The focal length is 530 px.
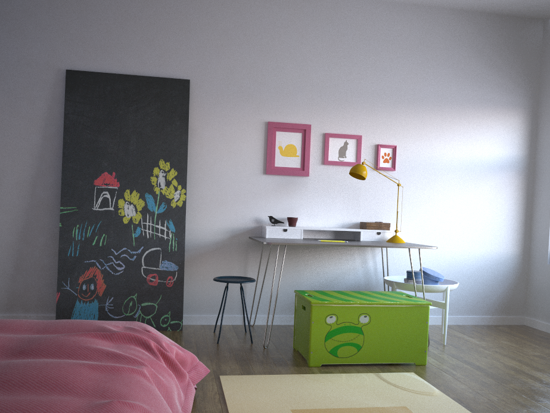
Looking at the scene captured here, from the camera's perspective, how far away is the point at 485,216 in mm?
4863

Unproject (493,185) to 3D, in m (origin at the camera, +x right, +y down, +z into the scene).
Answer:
(2.00, -0.19, 4.87)

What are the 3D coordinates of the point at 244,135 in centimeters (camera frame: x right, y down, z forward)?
(-26, -59, 446)

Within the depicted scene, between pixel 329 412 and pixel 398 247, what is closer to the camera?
pixel 329 412

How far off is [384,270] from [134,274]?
2.10 m

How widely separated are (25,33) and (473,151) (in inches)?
153

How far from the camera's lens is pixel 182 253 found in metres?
4.19

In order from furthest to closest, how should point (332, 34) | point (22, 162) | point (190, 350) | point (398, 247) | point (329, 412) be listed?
point (332, 34) → point (22, 162) → point (398, 247) → point (190, 350) → point (329, 412)

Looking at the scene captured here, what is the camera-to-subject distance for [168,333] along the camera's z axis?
403cm

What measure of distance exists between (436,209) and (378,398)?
2.45 metres

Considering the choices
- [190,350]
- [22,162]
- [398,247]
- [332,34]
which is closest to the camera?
[190,350]

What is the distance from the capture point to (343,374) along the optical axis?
3.12 m

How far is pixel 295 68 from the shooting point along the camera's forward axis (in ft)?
14.9

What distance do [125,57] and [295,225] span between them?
1931 mm

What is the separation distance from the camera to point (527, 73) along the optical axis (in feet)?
16.2

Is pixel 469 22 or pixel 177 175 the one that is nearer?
pixel 177 175

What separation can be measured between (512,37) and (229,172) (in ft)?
9.44

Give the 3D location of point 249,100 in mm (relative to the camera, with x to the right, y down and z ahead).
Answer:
(-209, -881, 4468)

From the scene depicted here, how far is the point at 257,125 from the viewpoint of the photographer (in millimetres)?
4478

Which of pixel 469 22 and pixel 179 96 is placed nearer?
pixel 179 96

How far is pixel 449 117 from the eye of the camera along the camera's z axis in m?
4.80

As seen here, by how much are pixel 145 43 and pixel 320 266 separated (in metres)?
2.34

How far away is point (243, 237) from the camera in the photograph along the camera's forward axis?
4.45m
